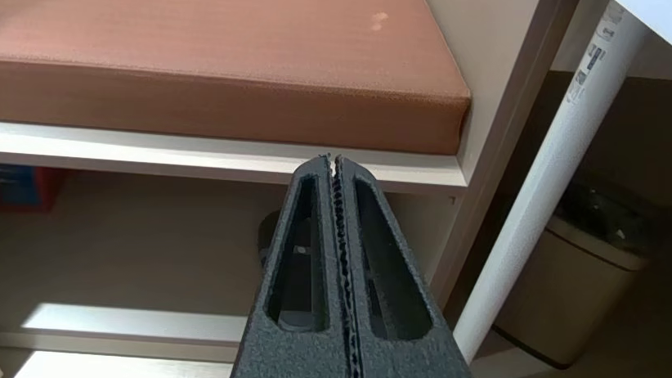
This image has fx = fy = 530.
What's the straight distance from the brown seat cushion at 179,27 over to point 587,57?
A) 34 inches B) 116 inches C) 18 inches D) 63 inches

C)

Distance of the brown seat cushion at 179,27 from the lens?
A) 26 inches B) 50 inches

A)

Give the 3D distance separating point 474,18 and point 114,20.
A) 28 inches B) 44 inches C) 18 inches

C)

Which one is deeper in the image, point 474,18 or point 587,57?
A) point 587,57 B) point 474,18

B)

